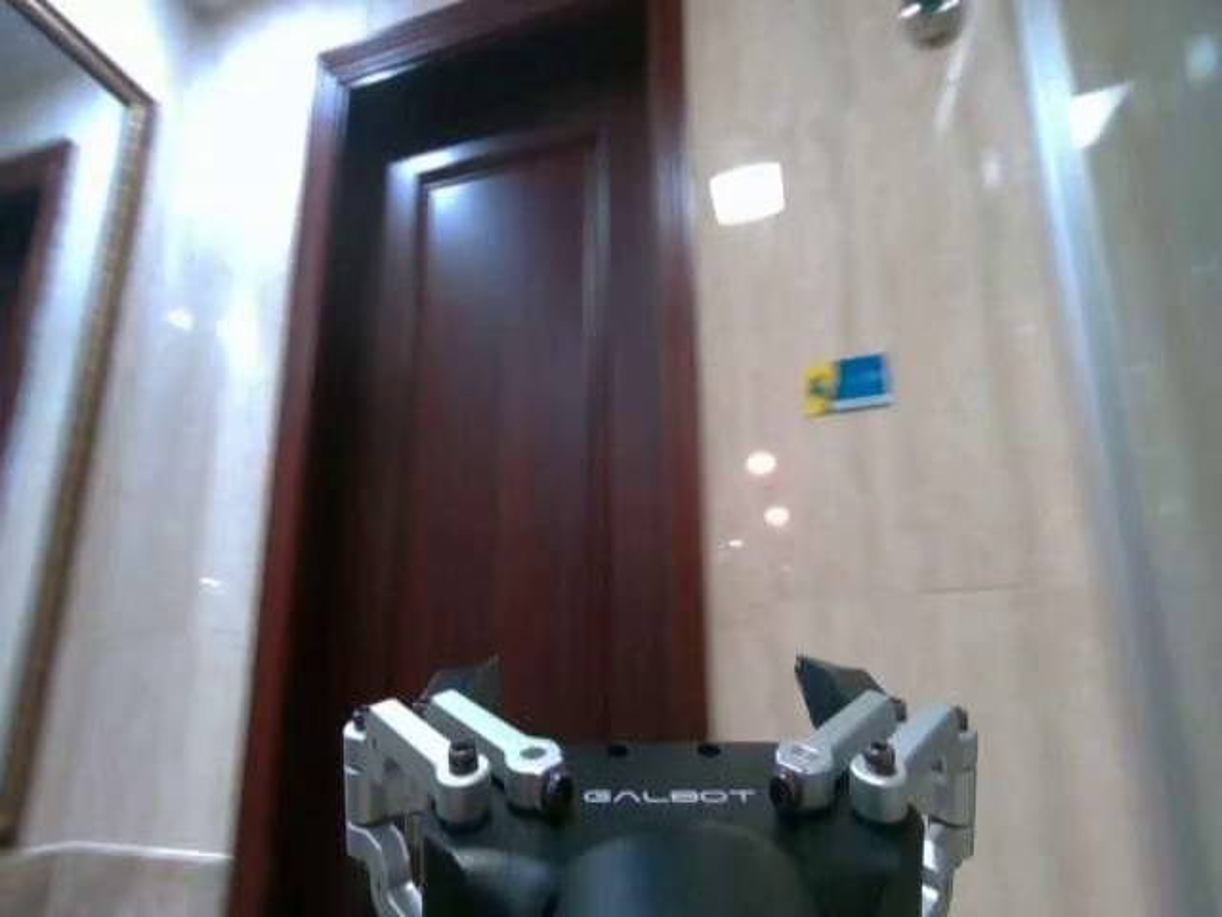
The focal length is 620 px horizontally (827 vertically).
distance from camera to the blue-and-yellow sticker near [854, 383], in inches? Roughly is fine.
36
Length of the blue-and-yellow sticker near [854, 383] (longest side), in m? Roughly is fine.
0.12
